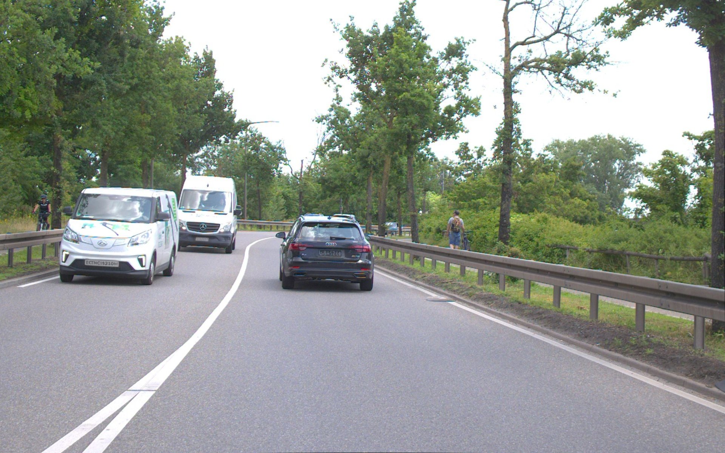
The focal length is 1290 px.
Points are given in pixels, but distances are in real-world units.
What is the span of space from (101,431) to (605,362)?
6.36m

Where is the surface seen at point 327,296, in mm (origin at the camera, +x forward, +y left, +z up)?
(22987, 581, -1312)

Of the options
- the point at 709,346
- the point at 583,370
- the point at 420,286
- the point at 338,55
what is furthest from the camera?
the point at 338,55

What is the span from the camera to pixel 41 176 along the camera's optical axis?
71360 mm

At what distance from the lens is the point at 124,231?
2514 cm

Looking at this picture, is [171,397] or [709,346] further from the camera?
[709,346]

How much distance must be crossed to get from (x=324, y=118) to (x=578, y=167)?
1421 cm

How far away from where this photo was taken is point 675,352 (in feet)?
42.6

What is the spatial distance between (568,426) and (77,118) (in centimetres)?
3061

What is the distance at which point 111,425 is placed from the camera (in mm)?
8988

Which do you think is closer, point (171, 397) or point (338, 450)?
point (338, 450)

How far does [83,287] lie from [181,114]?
38.3 m

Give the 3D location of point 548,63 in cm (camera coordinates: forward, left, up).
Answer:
(2675, -390, 326)

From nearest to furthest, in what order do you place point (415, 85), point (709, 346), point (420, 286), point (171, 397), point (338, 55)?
point (171, 397) → point (709, 346) → point (420, 286) → point (415, 85) → point (338, 55)

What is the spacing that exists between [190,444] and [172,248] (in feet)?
58.3

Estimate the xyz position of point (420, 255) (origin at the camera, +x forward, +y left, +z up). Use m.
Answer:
(35.35, -1.66, -0.92)

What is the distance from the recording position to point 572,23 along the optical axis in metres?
26.9

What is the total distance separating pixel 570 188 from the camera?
182 ft

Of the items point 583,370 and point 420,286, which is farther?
point 420,286

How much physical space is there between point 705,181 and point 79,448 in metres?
27.3

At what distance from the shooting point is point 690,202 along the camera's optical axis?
33.1 metres

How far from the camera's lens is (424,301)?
2193 cm

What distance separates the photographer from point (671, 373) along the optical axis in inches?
473
